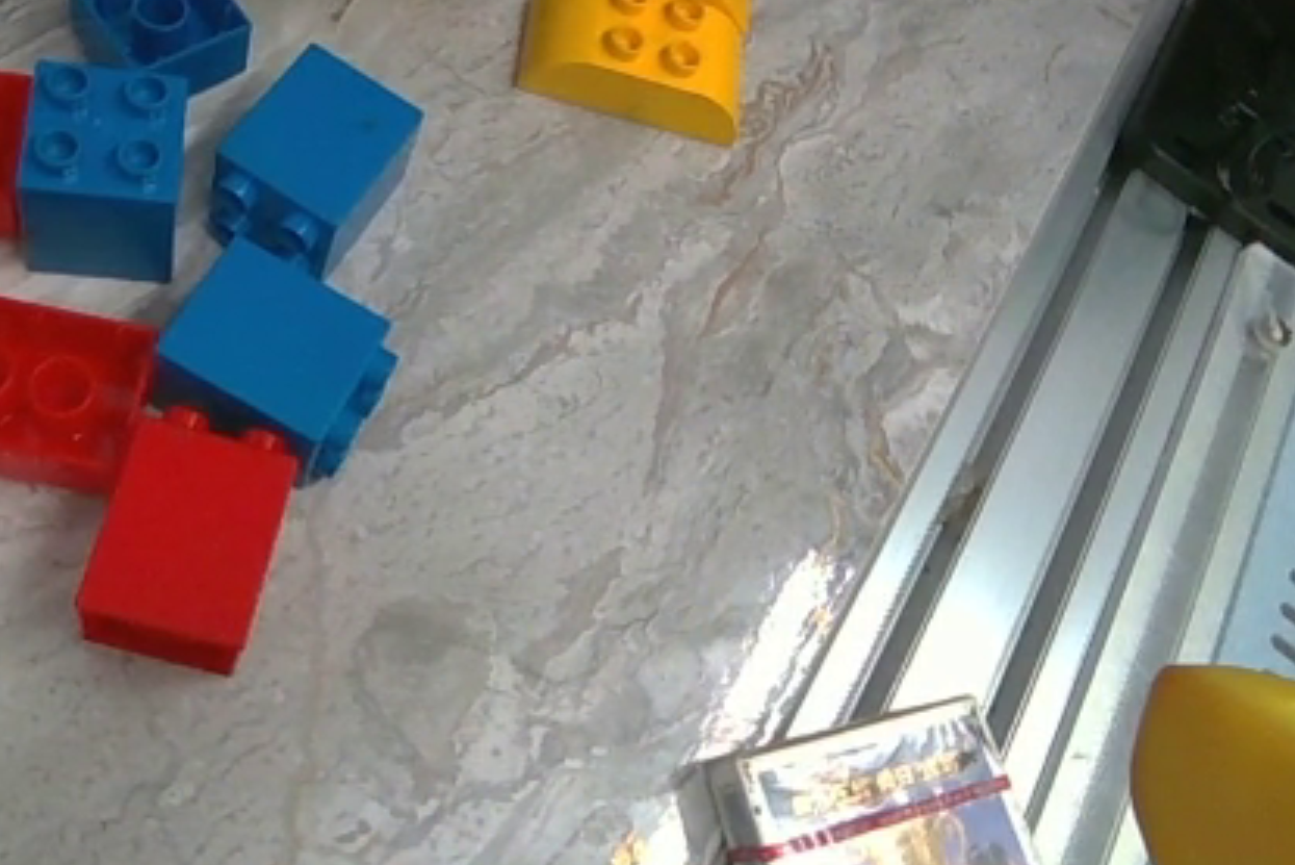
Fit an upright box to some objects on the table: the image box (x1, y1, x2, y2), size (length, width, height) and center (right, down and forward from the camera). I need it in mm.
1. blue toy brick: [16, 62, 187, 281], [33, 32, 42], [-117, -54, 251] mm
2. blue toy brick: [209, 47, 421, 275], [44, 36, 32], [-78, -57, 274] mm

